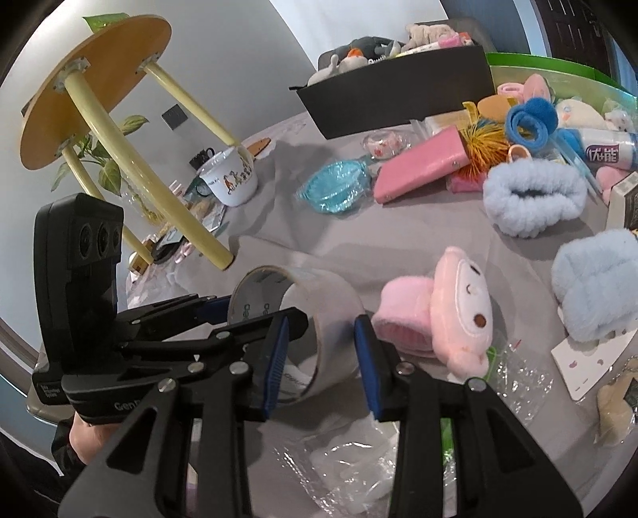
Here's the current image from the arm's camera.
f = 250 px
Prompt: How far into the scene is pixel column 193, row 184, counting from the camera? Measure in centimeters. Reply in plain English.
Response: In this image, the depth of pixel column 193, row 184 is roughly 54.9 cm.

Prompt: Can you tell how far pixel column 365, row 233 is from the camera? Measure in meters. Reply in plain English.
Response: From the lens, pixel column 365, row 233 is about 0.225 m away.

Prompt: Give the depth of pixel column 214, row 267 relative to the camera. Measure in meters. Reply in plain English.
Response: The camera is separated from pixel column 214, row 267 by 0.323 m.

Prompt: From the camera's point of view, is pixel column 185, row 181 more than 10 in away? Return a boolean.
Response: True

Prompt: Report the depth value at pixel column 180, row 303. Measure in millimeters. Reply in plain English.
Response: Measured from the camera, pixel column 180, row 303 is 163 mm away.

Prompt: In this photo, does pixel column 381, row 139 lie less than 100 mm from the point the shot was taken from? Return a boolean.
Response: False

